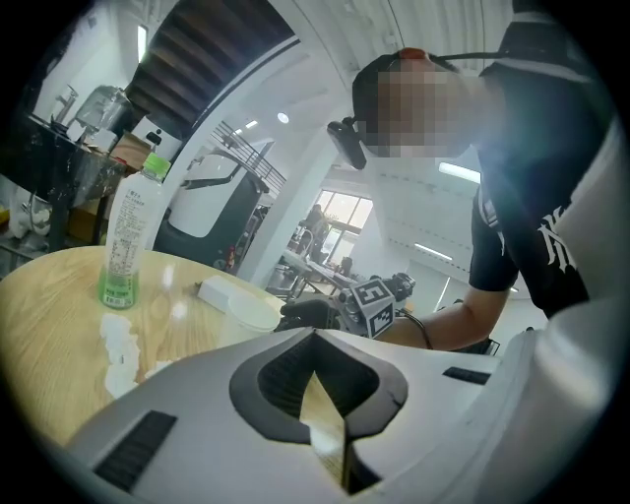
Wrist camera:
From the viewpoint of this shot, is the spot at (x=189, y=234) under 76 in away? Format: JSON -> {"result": true}
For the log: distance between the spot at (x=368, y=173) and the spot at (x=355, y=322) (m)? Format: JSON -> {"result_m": 3.041}
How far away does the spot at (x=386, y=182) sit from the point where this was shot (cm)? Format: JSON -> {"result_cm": 272.1}
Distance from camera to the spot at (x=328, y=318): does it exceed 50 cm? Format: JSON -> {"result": false}
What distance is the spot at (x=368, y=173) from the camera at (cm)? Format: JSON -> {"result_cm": 259.4}
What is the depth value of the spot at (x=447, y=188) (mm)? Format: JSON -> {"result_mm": 1911}
